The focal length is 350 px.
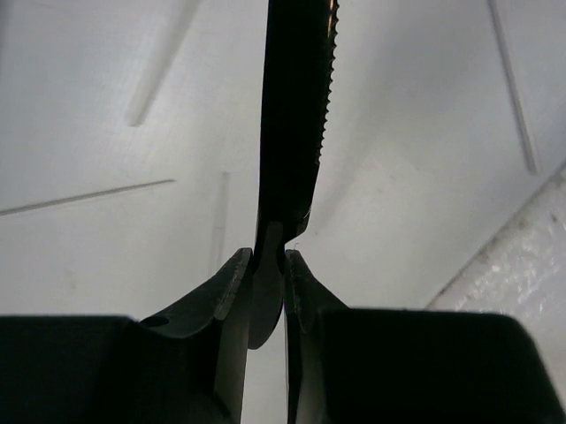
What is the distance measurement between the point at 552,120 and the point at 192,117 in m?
0.285

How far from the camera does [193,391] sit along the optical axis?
0.195 ft

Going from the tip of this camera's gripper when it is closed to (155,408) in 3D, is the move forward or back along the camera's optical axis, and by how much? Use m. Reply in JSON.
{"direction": "back", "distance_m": 0.104}

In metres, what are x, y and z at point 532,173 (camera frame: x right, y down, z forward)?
(0.217, -0.038, 0.293)

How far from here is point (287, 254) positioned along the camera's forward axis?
0.436 ft

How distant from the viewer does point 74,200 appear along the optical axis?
0.968 ft

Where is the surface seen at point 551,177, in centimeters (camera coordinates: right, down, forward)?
(23.5, -3.4, 29.5)

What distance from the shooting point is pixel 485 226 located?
1.036ft

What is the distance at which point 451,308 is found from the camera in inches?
14.16

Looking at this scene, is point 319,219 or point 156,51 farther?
point 319,219

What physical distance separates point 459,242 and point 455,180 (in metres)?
0.065

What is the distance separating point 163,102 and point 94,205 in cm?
11.2

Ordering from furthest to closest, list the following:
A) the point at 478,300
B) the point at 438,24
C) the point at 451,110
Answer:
the point at 478,300 → the point at 451,110 → the point at 438,24

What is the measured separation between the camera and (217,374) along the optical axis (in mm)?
70

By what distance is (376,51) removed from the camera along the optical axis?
24.7 centimetres

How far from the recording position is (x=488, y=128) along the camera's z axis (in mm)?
274

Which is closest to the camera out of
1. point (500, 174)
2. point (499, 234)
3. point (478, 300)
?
point (500, 174)

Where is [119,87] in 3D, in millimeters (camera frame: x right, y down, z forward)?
(-119, -97, 254)

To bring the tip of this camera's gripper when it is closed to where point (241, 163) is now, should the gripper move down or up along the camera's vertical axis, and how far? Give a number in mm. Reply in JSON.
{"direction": "up", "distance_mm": 61}

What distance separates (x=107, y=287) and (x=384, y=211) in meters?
0.275

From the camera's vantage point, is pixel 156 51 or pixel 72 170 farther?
pixel 72 170

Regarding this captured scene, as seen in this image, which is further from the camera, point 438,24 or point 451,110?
point 451,110

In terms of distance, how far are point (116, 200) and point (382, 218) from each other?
233 millimetres

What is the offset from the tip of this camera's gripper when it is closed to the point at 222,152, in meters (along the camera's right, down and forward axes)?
(-0.041, -0.070, 0.129)

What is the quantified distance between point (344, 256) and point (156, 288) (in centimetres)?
18.6

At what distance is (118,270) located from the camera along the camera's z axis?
329 millimetres

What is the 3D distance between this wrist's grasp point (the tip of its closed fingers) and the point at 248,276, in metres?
0.022
